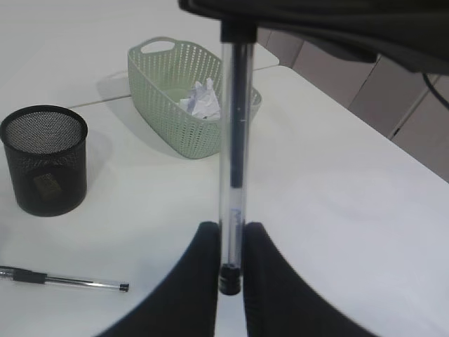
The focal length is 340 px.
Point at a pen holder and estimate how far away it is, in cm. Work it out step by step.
Position in the image: (43, 137)
Opposite edges: (43, 105), (43, 215)
Span in pixels = 215 - 105 = 110 px
Real span ~ 12.7 cm
Depth = focal length * real span / span in pixels = 340 * 12.7 / 110 = 39.3 cm
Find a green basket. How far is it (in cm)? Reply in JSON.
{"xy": [163, 76], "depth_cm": 63.6}
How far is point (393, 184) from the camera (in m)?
0.620
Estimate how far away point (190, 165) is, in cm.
52.9
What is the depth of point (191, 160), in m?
0.538
